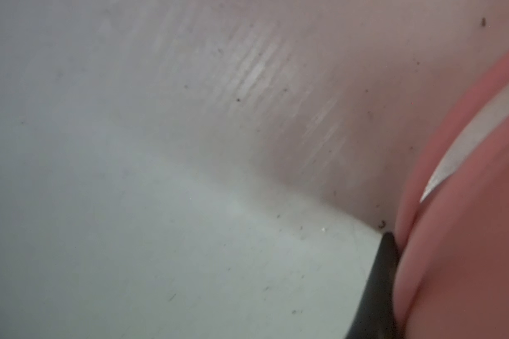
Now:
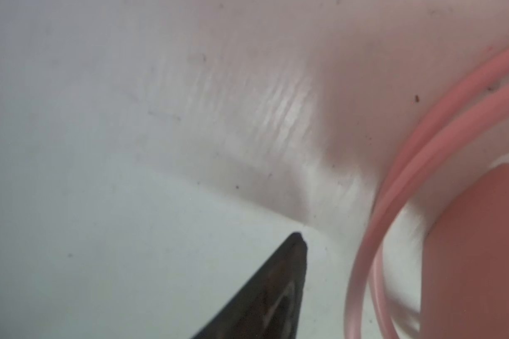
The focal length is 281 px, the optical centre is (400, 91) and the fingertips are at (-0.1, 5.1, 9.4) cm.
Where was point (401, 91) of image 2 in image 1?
[467, 9]
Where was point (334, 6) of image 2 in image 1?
out of view
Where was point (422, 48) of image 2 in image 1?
out of view
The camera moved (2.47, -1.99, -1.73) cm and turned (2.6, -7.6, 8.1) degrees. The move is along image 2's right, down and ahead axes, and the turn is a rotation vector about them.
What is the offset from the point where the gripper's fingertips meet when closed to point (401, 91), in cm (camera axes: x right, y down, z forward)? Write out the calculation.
Same point in image 1: (467, 9)
Lens distortion: small
Without the rotation = (467, 9) rotated by (-2.6, 7.6, -8.1) degrees = (495, 8)
Disparity in x = 495 - 401 = 94 px
Pixels from centre = 495 - 400 = 95 px
Depth = (focal length * move right - pixels from centre * move ahead) / disparity = (281 * 2.47 - 95 * (-1.73)) / 94 = (694.07 - (-164.35)) / 94 = 858.42 / 94 = 9.1 cm
Right of the camera = (x - centre x) * depth / focal length = (401 - 400) * 9.1 / 281 = 0.0 cm
Down from the camera = (y - centre y) * depth / focal length = (91 - 91) * 9.1 / 281 = 0.0 cm
Offset = (right, down, depth) - fingertips = (0.0, 0.0, 9.1) - (-0.1, 5.1, 9.4) = (0.1, -5.1, -0.3) cm
Between the fingers? no
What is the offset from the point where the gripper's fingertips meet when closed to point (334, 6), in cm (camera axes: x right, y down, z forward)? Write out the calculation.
Same point in image 1: out of view, so can't triangulate
Estimated depth ~ 8.1 cm
Right of the camera ~ -1.9 cm
Down from the camera ~ -2.3 cm
Offset = (right, down, depth) - fingertips = (-1.9, -2.3, 8.1) - (-0.1, 5.1, 9.4) = (-1.8, -7.4, -1.3) cm
Between the fingers? no
